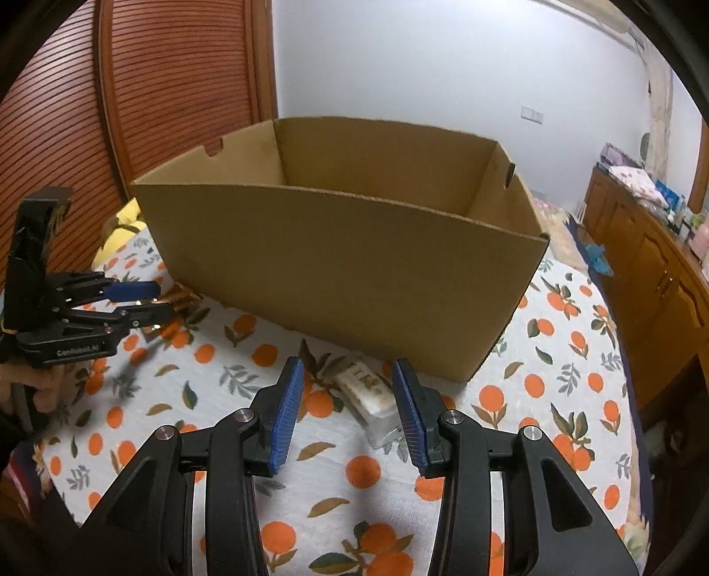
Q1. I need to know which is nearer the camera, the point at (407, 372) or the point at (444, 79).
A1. The point at (407, 372) is nearer the lens.

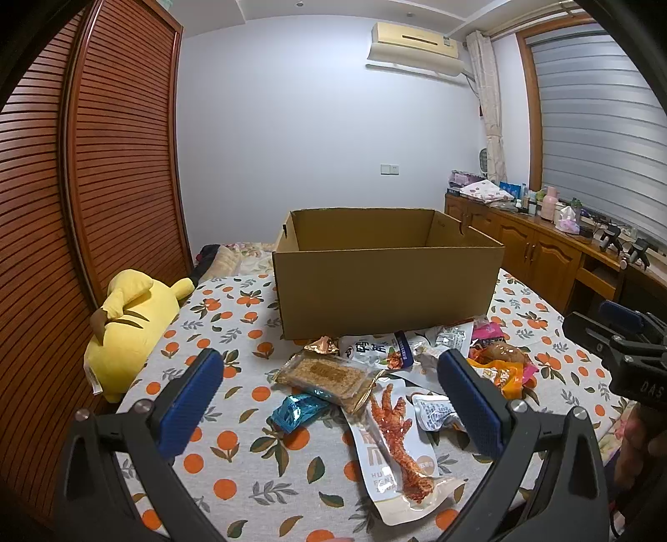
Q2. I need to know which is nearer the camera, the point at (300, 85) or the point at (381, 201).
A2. The point at (300, 85) is nearer the lens.

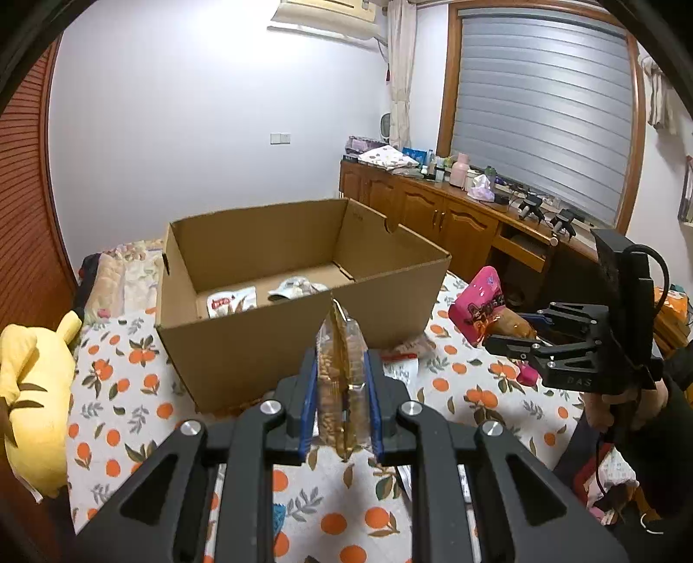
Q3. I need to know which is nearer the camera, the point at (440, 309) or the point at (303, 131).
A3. The point at (440, 309) is nearer the lens.

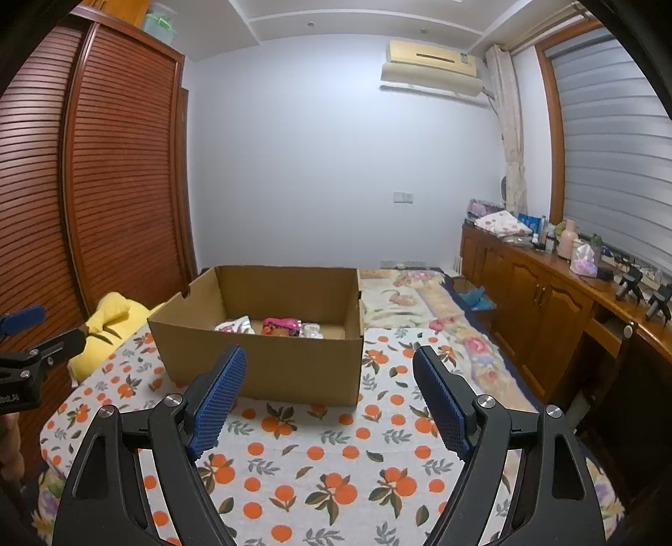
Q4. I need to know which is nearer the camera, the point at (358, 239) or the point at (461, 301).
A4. The point at (461, 301) is nearer the lens.

